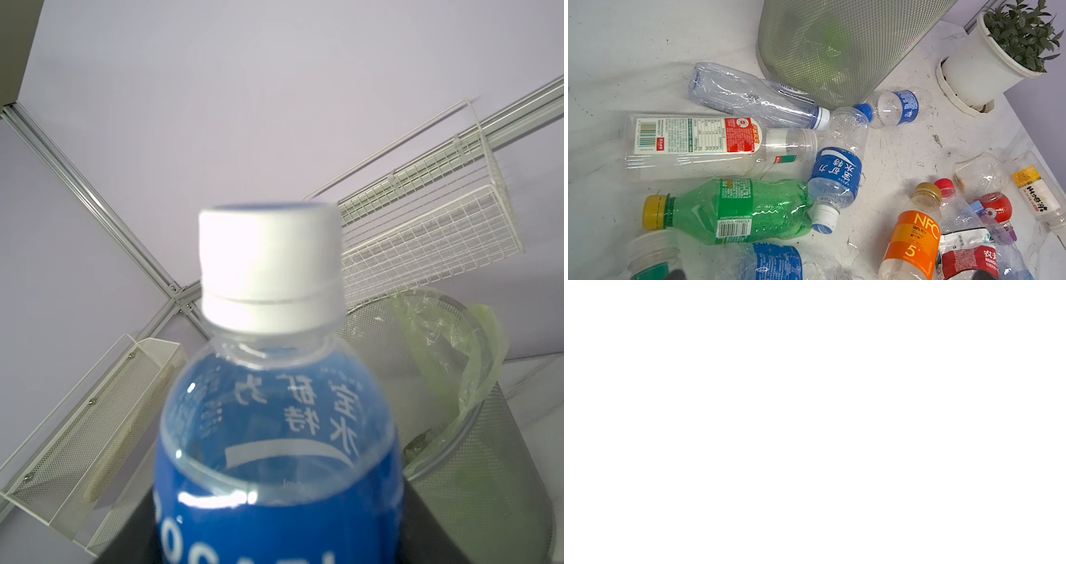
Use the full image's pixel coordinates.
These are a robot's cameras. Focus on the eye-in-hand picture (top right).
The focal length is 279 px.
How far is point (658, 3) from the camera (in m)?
0.423
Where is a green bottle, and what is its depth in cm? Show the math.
Position in the image: (742, 211)
Edge pixels: (643, 211), (807, 211)
Size in pixels = 807 - 643 = 164 px
Physical size: about 15.5 cm
Depth = focal length * physical size / size in pixels = 279 * 15.5 / 164 = 26.4 cm
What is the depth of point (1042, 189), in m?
0.532
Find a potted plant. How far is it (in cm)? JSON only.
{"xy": [1004, 48], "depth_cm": 54.8}
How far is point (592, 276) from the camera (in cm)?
24.6
